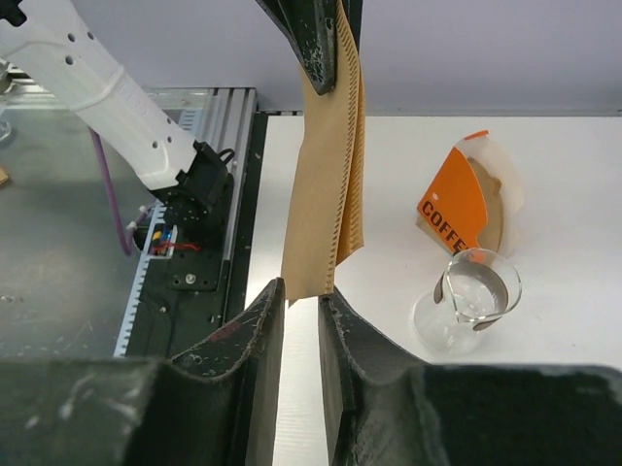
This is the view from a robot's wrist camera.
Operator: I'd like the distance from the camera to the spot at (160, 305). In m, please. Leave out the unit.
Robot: 0.505
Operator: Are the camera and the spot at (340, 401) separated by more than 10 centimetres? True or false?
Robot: false
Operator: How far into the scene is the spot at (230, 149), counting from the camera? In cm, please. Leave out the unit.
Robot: 58.5
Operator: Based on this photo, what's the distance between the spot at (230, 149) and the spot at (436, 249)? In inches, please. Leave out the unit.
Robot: 13.4
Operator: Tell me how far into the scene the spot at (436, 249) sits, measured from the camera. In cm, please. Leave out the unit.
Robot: 54.2
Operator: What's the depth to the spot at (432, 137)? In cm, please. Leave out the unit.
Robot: 64.8
